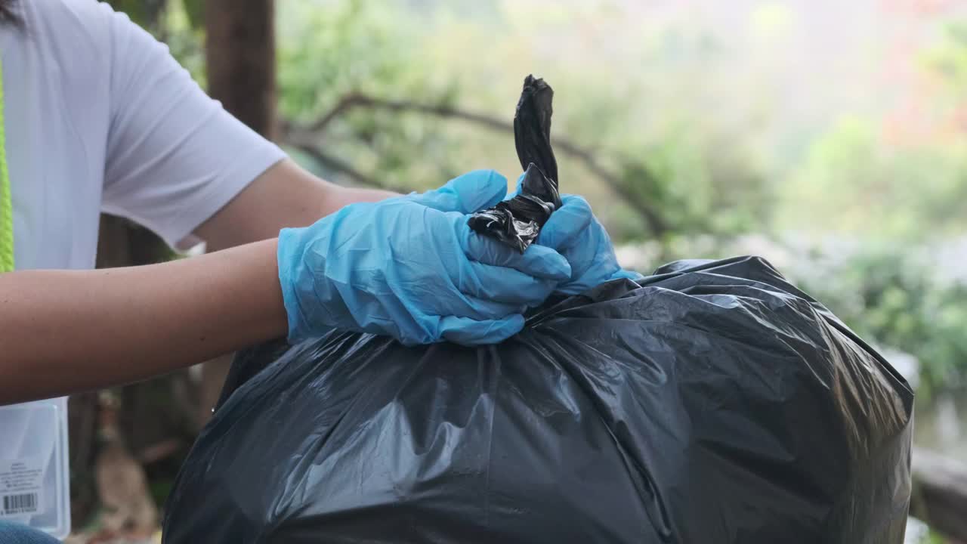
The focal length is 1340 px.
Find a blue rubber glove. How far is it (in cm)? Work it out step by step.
Position in the image: (415, 269)
Opposite edges: (279, 272), (569, 266)
Apparent size = sqrt((569 - 279)^2 + (272 - 266)^2) = 290 px
Physical size: about 18.0 cm
Distance = focal length * physical size / apparent size = 1340 * 18.0 / 290 = 83.2 cm
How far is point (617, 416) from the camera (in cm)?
77.9
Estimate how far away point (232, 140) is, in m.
1.064
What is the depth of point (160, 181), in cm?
108.0
